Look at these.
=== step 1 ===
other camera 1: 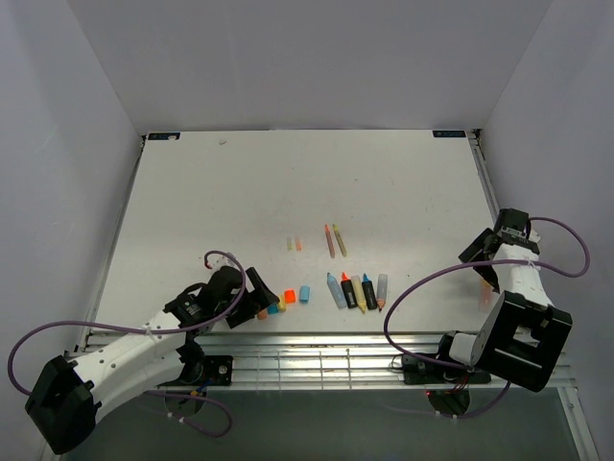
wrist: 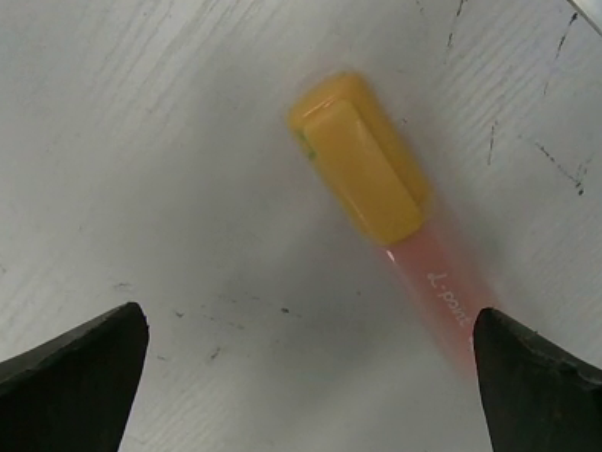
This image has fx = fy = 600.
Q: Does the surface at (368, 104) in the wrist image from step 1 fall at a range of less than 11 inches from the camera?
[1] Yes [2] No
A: [1] Yes
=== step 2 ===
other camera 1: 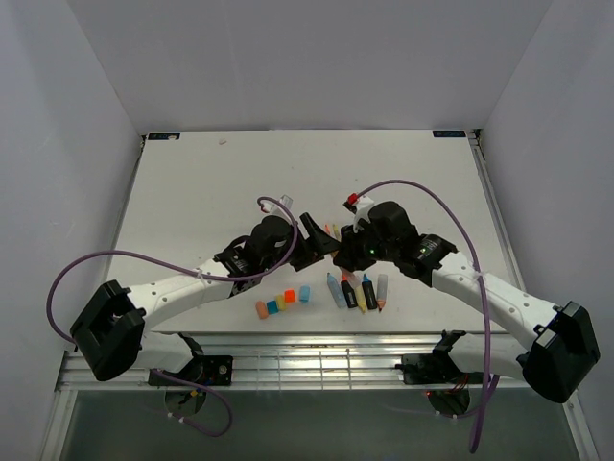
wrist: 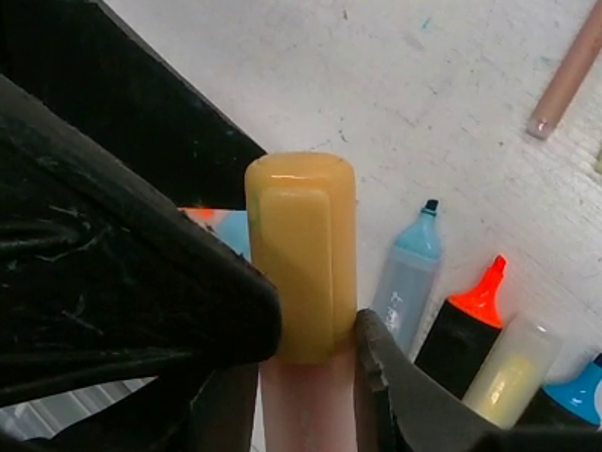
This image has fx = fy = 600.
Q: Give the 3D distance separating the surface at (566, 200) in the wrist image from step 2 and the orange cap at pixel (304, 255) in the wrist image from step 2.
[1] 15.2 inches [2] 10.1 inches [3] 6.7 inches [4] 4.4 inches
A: [3] 6.7 inches
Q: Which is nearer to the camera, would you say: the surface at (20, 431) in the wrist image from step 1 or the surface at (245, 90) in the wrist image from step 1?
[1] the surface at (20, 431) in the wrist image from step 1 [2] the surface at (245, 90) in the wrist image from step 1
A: [1] the surface at (20, 431) in the wrist image from step 1
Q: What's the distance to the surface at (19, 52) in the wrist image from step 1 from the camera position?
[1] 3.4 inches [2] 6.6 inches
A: [2] 6.6 inches
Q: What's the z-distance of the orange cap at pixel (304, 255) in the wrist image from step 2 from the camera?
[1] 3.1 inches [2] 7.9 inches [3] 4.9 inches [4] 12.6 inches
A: [3] 4.9 inches
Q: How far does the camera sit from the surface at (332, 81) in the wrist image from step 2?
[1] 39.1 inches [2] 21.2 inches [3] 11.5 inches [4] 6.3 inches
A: [3] 11.5 inches
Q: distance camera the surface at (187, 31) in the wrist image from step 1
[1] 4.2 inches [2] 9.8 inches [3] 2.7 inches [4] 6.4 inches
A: [4] 6.4 inches
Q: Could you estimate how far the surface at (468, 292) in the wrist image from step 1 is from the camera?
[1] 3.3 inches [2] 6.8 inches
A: [2] 6.8 inches
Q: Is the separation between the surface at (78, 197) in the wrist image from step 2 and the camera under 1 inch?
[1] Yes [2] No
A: [2] No
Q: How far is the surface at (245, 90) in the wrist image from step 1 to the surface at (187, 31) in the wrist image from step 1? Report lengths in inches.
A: 0.8 inches
